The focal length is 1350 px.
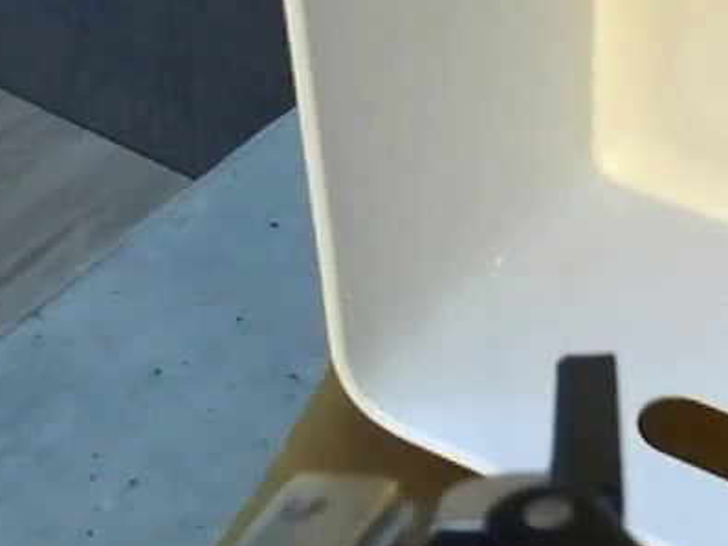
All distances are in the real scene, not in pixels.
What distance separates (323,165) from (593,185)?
0.538ft

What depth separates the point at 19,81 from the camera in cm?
204.7

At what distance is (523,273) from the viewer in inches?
20.07

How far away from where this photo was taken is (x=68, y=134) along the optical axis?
2024 millimetres

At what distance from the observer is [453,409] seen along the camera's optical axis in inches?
18.24

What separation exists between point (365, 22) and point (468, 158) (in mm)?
87

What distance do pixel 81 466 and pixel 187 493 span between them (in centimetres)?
6.0

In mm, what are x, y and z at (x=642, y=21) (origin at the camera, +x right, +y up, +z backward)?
(104, 95, -495)

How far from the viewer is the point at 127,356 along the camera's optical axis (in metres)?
0.826

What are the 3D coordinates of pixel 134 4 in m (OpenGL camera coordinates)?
(-0.284, 0.343, -1.811)

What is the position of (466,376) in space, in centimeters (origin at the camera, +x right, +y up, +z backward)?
(3.6, -3.6, -47.3)

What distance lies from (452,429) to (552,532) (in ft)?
1.119

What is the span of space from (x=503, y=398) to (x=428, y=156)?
8.7 cm

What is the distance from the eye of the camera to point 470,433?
0.454 meters

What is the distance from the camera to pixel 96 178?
196.1 centimetres

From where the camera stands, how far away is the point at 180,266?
34.91 inches

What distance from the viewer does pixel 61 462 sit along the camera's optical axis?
766 millimetres
